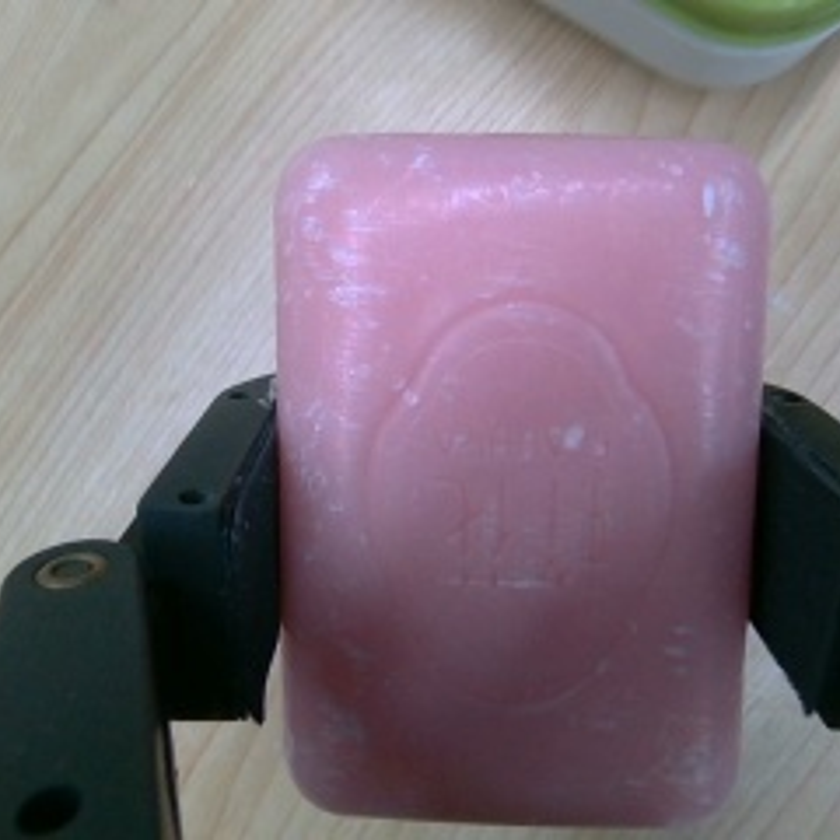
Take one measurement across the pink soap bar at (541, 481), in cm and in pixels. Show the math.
Real span ≈ 4.4 cm
Edge pixels: (285, 481), (754, 481)
Apparent span = 754 - 285 = 469 px
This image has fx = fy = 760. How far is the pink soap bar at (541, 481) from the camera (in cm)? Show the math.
Depth = focal length * real span / apparent span = 760 * 4.4 / 469 = 7.1 cm
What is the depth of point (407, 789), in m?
0.076
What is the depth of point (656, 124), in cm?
14.9
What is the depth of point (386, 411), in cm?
6.9
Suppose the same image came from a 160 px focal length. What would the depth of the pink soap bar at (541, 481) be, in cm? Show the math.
Depth = focal length * real span / apparent span = 160 * 4.4 / 469 = 1.5 cm
